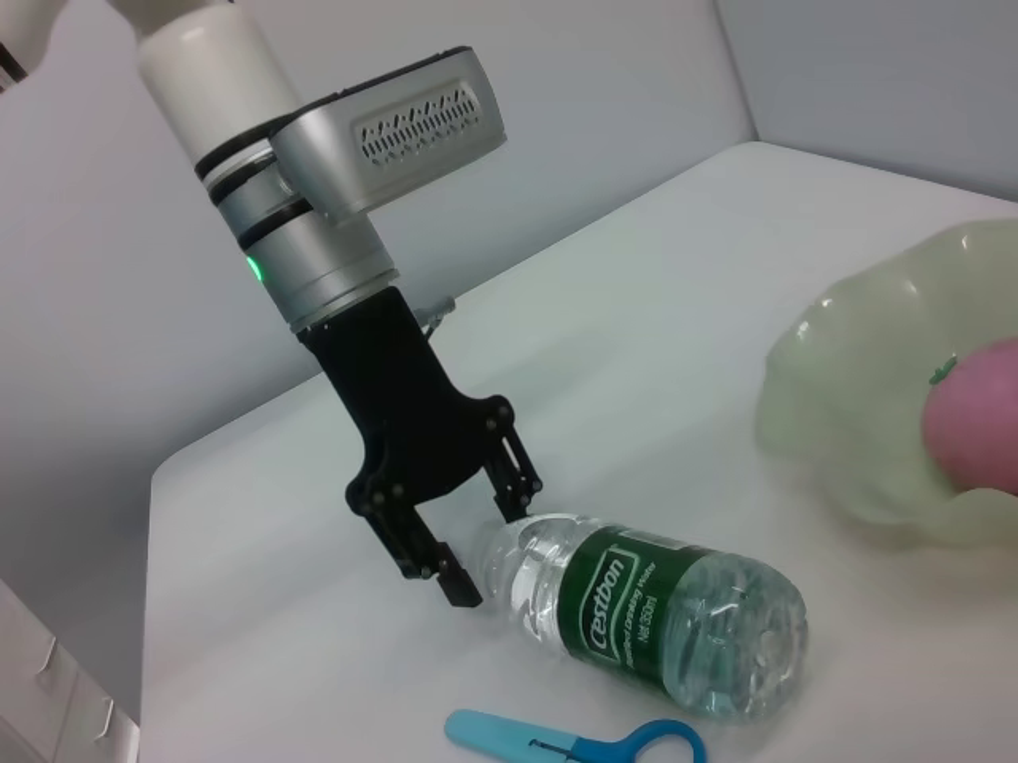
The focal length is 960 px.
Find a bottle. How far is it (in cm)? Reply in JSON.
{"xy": [702, 623], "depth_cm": 34.0}
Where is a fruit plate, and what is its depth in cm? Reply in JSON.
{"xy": [850, 372], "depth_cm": 47.6}
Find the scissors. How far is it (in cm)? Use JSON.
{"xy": [482, 738], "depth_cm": 40.9}
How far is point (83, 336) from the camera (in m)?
0.767
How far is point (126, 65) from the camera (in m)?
0.716
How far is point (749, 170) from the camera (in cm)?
81.9
